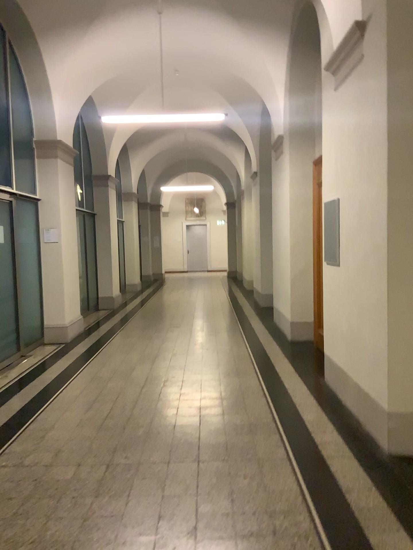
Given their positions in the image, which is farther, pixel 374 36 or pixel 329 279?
pixel 329 279

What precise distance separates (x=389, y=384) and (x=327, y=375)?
1.69 meters

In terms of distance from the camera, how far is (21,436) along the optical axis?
3.51 metres

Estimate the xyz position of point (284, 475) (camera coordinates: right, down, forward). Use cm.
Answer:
(49, 128, 284)

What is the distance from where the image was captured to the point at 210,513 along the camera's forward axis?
97.2 inches

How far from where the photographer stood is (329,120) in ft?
14.2

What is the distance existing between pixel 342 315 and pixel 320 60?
2.52 m

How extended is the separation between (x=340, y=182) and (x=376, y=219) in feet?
3.13

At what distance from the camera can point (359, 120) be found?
3404mm

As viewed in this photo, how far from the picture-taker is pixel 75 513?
250 centimetres

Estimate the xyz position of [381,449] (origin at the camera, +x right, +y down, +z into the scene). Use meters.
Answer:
(1.19, 1.22, 3.11)

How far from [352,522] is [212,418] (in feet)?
5.11

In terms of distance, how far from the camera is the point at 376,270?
3152 millimetres

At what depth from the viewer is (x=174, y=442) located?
3.34 meters

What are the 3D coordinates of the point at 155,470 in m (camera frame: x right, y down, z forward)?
(-0.33, 1.30, 2.94)

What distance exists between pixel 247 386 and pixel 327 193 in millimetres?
2043

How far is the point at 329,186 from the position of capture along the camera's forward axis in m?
4.33

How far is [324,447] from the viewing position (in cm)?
319

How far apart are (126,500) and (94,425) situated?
3.82 ft
